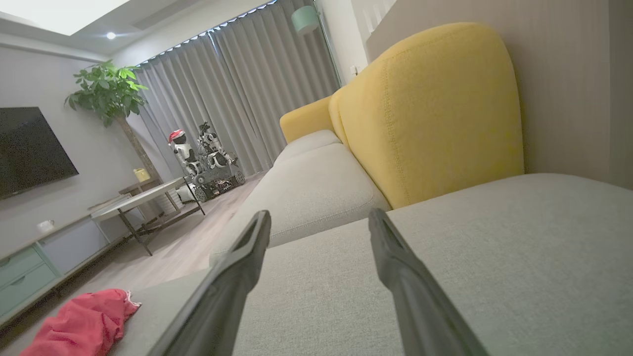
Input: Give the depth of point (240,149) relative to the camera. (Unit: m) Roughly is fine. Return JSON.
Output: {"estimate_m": 3.83}
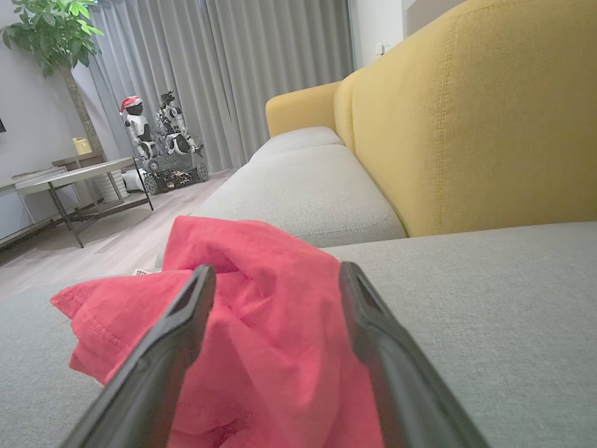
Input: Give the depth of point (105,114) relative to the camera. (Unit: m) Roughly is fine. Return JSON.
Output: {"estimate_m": 3.70}
